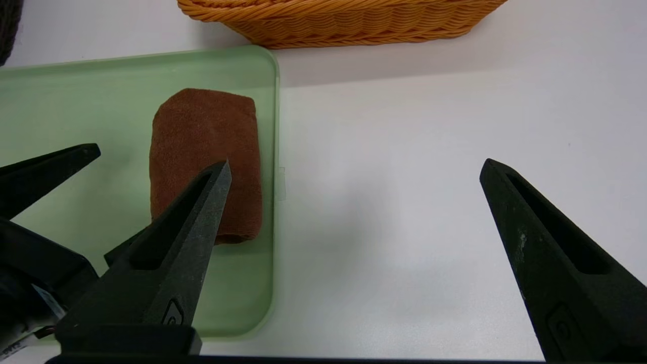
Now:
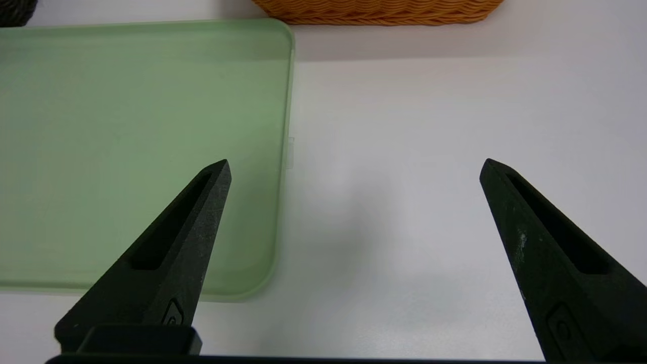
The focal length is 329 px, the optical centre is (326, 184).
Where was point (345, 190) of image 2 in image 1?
[338, 219]
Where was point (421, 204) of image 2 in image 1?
[415, 228]
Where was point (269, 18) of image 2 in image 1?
[251, 45]
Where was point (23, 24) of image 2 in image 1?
[2, 64]
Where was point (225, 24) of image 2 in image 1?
[208, 53]
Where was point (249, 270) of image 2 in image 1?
[247, 306]
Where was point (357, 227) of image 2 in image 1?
[352, 255]
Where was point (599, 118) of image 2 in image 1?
[588, 128]
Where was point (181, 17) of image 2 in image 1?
[164, 48]
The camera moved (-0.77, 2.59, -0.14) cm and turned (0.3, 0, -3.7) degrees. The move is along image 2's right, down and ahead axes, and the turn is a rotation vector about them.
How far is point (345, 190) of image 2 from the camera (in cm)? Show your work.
In image 1: (338, 219)
Lens distortion: small
Without the rotation = (338, 219) rotated by (-0.3, 0, 3.7) degrees = (336, 221)
Parallax in y = 221 − 190 = 31 px
Pixels from centre = 221 − 184 = 37 px
Depth = (focal length × move down − pixels from centre × move ahead) ÷ parallax = (329 × 2.59 − 37 × (-0.14)) ÷ 31 = (852.11 − (-5.18)) ÷ 31 = 857.29 ÷ 31 = 27.7 cm
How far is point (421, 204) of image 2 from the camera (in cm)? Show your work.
In image 1: (415, 228)
Lens distortion: small
Without the rotation = (415, 228) rotated by (-0.3, 0, 3.7) degrees = (412, 235)
Parallax in y = 235 − 204 = 31 px
Pixels from centre = 235 − 184 = 51 px
Depth = (focal length × move down − pixels from centre × move ahead) ÷ parallax = (329 × 2.59 − 51 × (-0.14)) ÷ 31 = (852.11 − (-7.14)) ÷ 31 = 859.25 ÷ 31 = 27.7 cm
